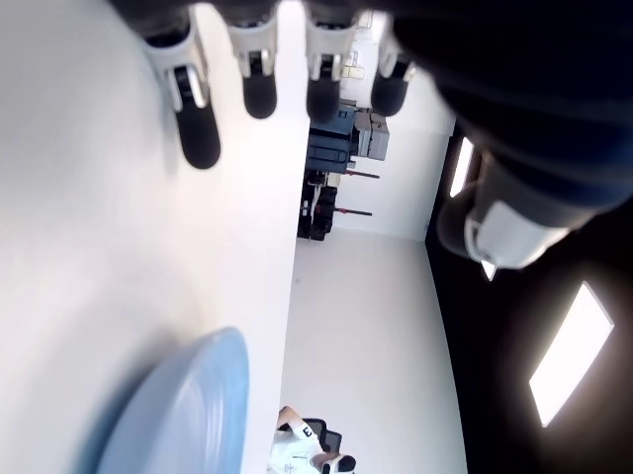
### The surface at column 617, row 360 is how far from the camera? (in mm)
approx. 2137 mm

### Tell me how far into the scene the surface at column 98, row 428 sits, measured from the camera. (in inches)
approx. 4.1 in

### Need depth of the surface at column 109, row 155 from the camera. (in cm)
approx. 9.6 cm

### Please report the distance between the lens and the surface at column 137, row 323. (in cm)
approx. 13.1 cm

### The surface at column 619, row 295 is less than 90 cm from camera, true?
no

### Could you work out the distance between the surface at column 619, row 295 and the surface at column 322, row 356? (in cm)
approx. 272.1 cm

